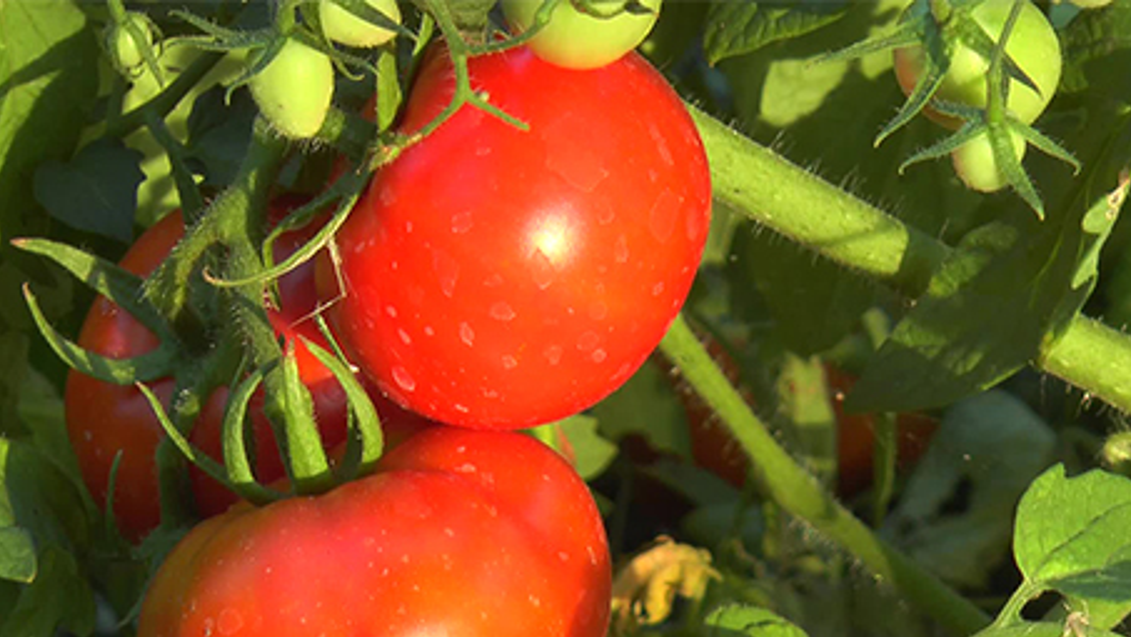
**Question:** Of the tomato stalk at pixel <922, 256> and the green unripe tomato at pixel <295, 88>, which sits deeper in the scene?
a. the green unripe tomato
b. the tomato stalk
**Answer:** b

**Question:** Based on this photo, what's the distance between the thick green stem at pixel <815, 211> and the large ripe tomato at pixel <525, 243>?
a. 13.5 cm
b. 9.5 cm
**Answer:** b

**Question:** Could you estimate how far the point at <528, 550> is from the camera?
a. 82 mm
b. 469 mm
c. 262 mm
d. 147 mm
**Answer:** b

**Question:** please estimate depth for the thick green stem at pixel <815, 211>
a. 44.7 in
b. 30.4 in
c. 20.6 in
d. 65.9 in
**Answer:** c

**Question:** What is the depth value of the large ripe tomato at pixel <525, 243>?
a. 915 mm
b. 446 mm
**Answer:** b

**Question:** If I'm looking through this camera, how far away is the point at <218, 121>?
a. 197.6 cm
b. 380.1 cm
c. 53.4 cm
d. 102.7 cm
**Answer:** c

